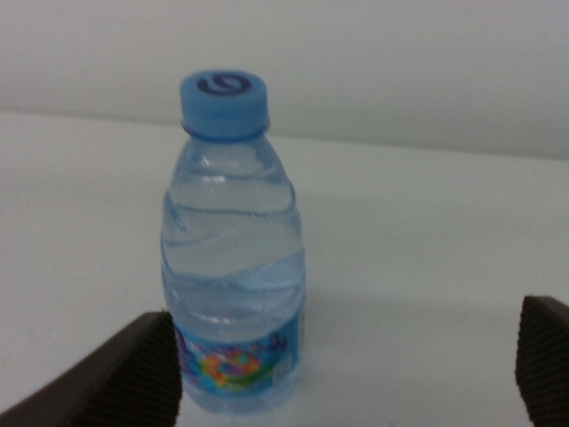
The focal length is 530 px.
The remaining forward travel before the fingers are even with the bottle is 9.6 cm.
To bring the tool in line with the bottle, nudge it left.
